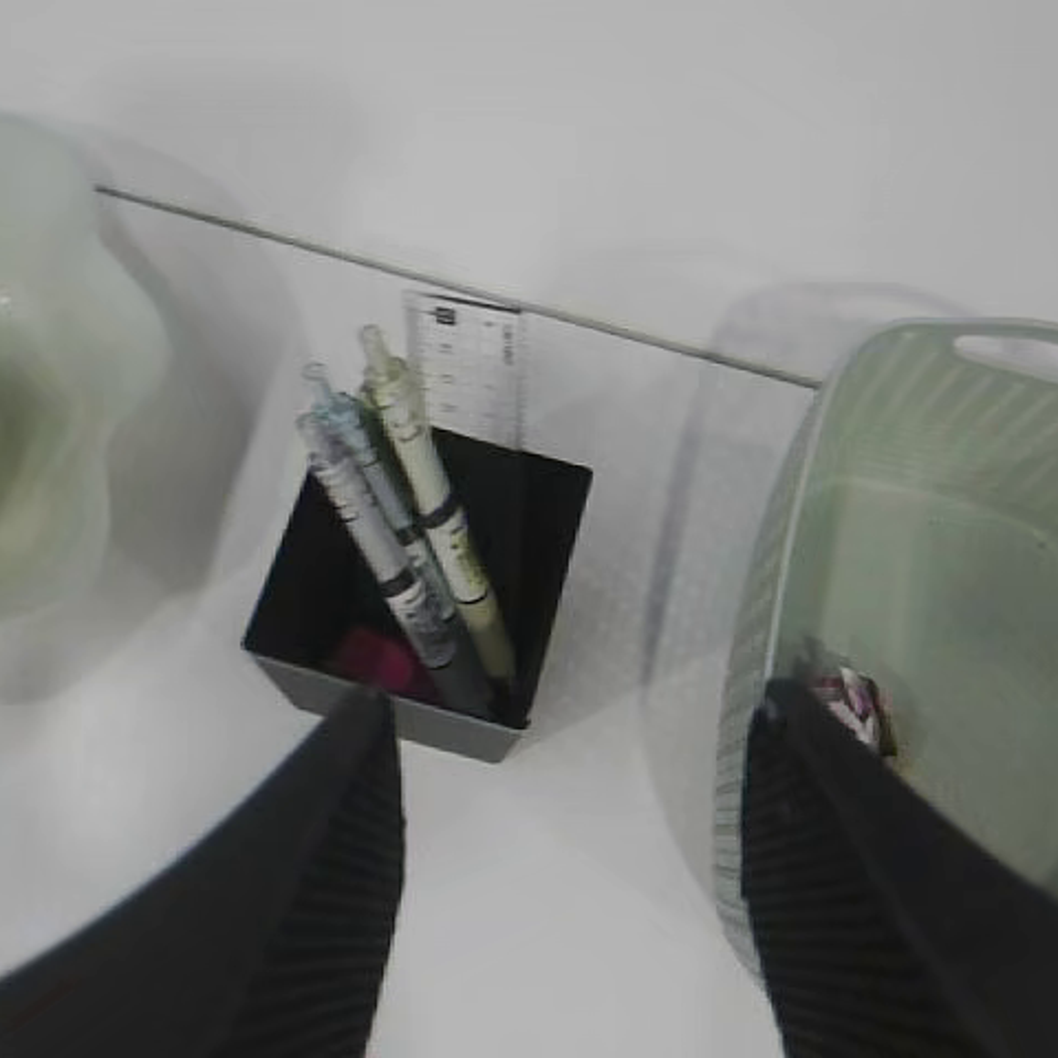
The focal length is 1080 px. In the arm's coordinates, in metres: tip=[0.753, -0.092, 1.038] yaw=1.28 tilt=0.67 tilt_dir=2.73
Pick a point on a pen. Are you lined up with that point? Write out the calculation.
Pen: at (395, 395)
Going straight down, the gripper lands at: (501, 733)
Offset right in the image ≈ -0.028 m
Offset up in the image ≈ 0.079 m
Image right, in the arm's axes = (cos(yaw), sin(yaw)) = (cos(1.28), sin(1.28)) = (0.287, 0.958)
Image up, in the arm's axes = (-sin(yaw), cos(yaw)) = (-0.958, 0.287)
Move = offset right * image right + offset up * image up = -0.028 * (0.287, 0.958) + 0.079 * (-0.958, 0.287) = (-0.084, -0.004) m
Target = tip + move = (0.753, -0.092) + (-0.084, -0.004) = (0.669, -0.096) m
Length of the move = sqrt((-0.084)^2 + (-0.004)^2) = 0.084 m
Lined up (within 0.02 m)? 0.084 >= 0.02, so no
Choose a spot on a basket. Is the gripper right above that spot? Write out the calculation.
Basket: at (1039, 552)
Going straight down, the gripper lands at: (501, 733)
Offset right in the image ≈ 0.206 m
Offset up in the image ≈ 0.065 m
Image right, in the arm's axes = (cos(yaw), sin(yaw)) = (cos(1.28), sin(1.28)) = (0.287, 0.958)
Image up, in the arm's axes = (-sin(yaw), cos(yaw)) = (-0.958, 0.287)
Move = offset right * image right + offset up * image up = 0.206 * (0.287, 0.958) + 0.065 * (-0.958, 0.287) = (-0.003, 0.216) m
Target = tip + move = (0.753, -0.092) + (-0.003, 0.216) = (0.750, 0.124) m
Length of the move = sqrt((-0.003)^2 + 0.216^2) = 0.216 m
Lined up (within 0.02 m)? 0.216 >= 0.02, so no
